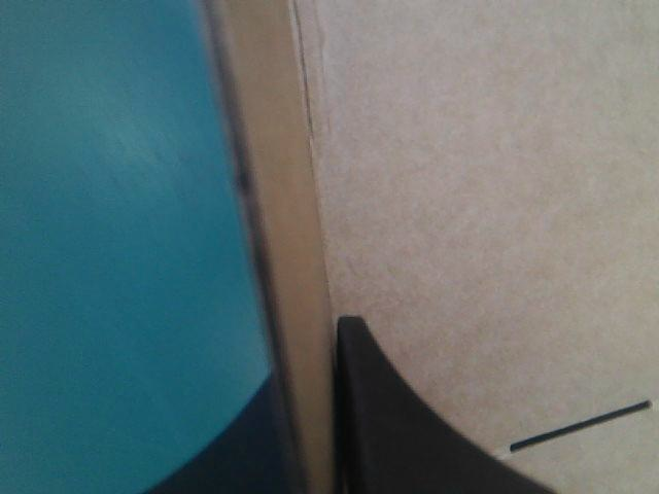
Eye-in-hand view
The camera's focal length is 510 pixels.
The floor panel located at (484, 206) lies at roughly 24.8 cm from the camera.
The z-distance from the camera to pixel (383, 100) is 25.2 cm.
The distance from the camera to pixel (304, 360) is 9.5 cm.
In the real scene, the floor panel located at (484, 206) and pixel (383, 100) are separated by 7.2 cm, point to point.
